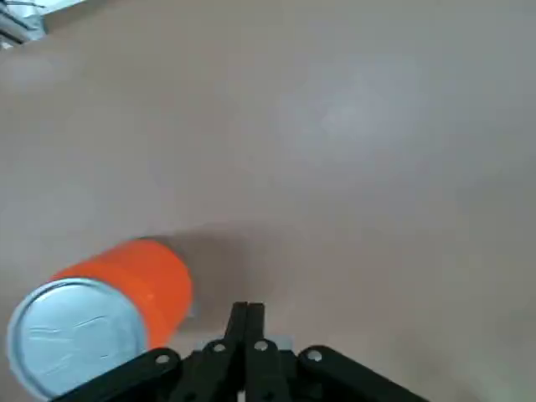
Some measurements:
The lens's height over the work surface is 57.3 cm.
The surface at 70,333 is 21.1 cm above the work surface.
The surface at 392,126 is 0.0 cm above the work surface.
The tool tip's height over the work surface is 42.2 cm.
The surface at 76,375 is 21.4 cm above the work surface.
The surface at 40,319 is 21.2 cm above the work surface.
